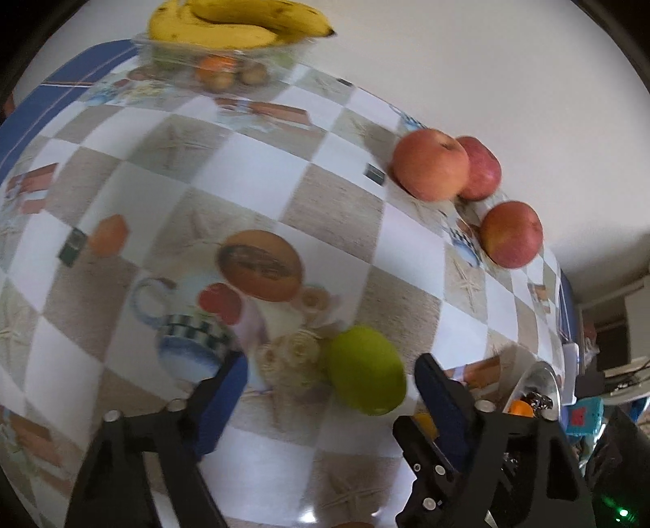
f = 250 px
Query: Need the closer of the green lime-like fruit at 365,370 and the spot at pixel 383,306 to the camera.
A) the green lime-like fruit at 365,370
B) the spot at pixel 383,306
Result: A) the green lime-like fruit at 365,370
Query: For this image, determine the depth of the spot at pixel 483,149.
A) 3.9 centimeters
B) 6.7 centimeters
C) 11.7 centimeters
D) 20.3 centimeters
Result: D) 20.3 centimeters
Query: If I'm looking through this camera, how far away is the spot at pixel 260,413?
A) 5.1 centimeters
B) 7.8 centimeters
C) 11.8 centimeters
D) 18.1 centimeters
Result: C) 11.8 centimeters
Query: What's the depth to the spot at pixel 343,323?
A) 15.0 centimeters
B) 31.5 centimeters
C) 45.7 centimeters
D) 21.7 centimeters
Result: A) 15.0 centimeters
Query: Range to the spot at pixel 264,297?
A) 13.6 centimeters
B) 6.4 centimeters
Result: A) 13.6 centimeters
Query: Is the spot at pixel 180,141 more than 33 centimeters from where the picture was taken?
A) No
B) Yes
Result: A) No
